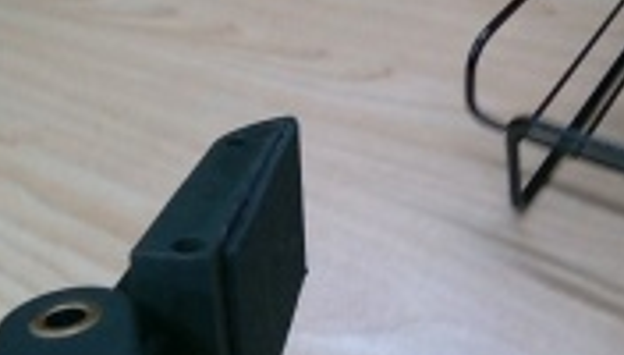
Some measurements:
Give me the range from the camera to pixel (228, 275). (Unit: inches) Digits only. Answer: 3.0
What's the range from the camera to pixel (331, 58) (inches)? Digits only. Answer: 12.8
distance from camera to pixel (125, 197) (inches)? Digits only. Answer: 11.6
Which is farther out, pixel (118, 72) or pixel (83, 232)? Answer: pixel (118, 72)
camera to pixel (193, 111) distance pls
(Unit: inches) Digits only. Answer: 12.6
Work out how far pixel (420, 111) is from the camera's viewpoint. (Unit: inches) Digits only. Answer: 11.5
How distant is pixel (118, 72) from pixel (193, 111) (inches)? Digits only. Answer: 2.0
